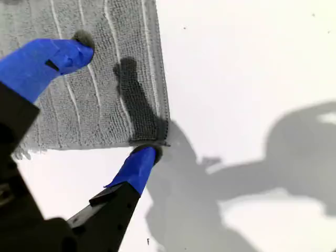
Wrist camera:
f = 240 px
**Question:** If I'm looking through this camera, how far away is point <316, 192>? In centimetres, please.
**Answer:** 12.2 cm

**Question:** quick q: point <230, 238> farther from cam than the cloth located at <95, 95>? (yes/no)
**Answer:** No

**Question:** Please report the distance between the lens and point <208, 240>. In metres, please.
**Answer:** 0.161 m

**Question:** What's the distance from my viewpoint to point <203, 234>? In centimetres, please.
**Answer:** 16.2 cm

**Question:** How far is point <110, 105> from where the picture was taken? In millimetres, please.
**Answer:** 175 mm

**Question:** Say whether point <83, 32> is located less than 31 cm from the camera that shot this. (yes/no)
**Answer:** Yes

